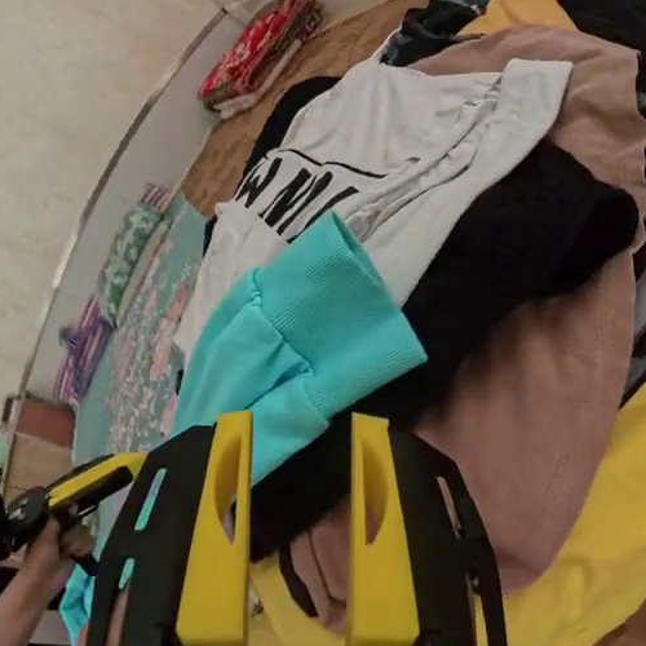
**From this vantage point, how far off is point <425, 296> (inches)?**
12.0 inches

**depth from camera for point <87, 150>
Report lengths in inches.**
72.9 inches

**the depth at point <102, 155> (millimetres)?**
1909 millimetres

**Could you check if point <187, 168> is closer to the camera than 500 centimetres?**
yes

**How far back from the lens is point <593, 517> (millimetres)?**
186 millimetres

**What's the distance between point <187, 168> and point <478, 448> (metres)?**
2.415 metres

